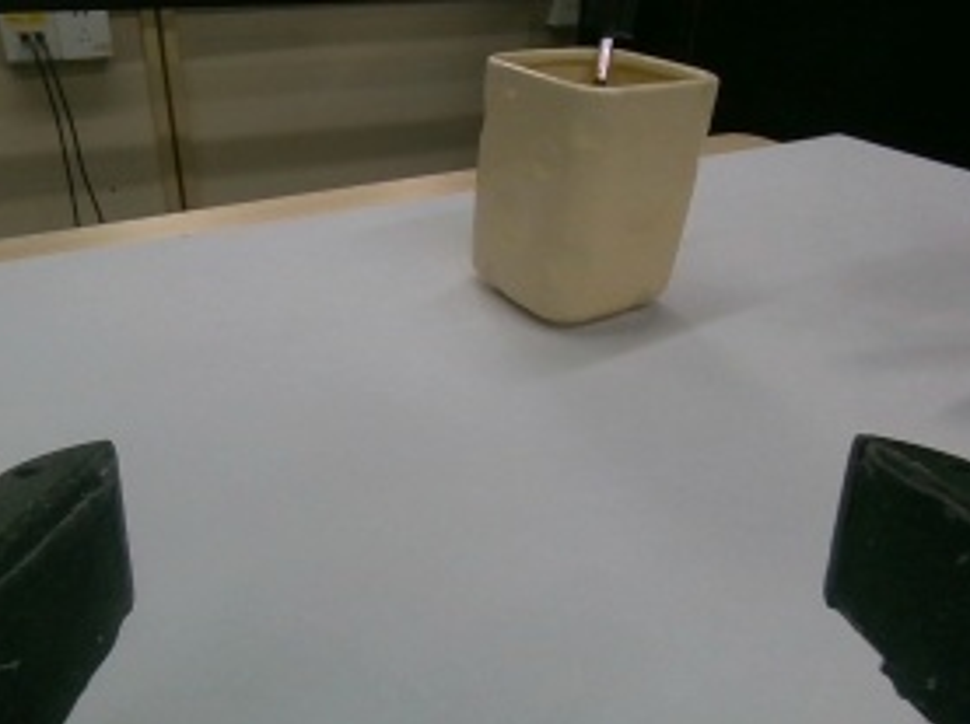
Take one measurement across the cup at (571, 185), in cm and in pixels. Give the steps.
True span ≈ 9.9 cm
Edges: (476, 177), (692, 196)
Span in the image = √((692 − 476)² + (196 − 177)²) = 217 px
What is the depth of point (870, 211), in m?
0.515
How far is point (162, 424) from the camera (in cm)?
28.8
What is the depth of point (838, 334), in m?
0.368
